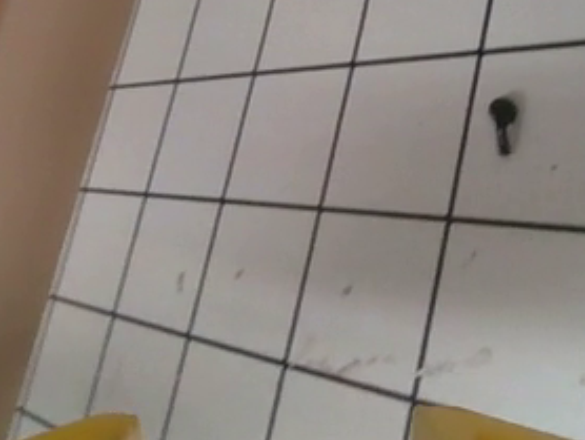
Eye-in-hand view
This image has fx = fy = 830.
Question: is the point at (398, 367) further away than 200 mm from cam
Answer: Yes

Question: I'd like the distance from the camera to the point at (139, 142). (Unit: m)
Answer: 0.712 m

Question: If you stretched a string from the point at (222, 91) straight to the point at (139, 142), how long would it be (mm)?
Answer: 105 mm

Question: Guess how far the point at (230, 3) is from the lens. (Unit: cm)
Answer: 67.3 cm

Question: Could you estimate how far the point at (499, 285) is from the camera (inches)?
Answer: 17.2 in

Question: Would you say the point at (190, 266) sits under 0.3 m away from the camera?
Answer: No

